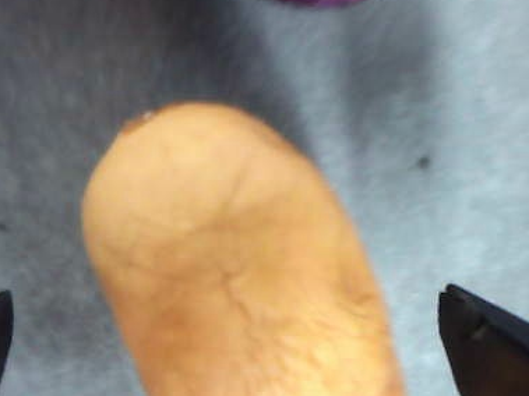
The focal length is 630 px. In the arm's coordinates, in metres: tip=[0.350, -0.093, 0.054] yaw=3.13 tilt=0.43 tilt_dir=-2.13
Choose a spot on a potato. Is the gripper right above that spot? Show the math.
Potato: at (243, 299)
Spot straight below the gripper: (227, 308)
Error right in the picture: about 0.000 m
Error up in the picture: about 0.005 m
Picture right, in the arm's axes = (cos(yaw), sin(yaw)) = (cos(3.13), sin(3.13)) = (-1.000, 0.012)
Picture up, in the arm's axes = (-sin(yaw), cos(yaw)) = (-0.012, -1.000)
Move = error right * picture right + error up * picture up = 0.000 * (-1.000, 0.012) + 0.005 * (-0.012, -1.000) = (0.000, -0.005) m
Target = tip + move = (0.350, -0.093) + (0.000, -0.005) = (0.350, -0.098) m
Length of the move = sqrt(0.000^2 + (-0.005)^2) = 0.005 m
Lined up (within 0.02 m)? 0.005 < 0.02, so yes
